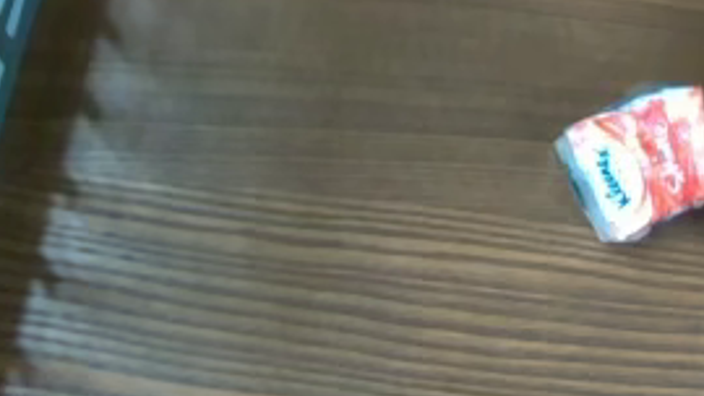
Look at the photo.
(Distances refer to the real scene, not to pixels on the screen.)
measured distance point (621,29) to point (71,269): 274mm
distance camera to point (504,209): 384mm
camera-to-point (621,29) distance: 404mm
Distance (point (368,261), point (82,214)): 121mm
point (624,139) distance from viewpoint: 360mm
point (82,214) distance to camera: 382mm
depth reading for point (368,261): 378mm
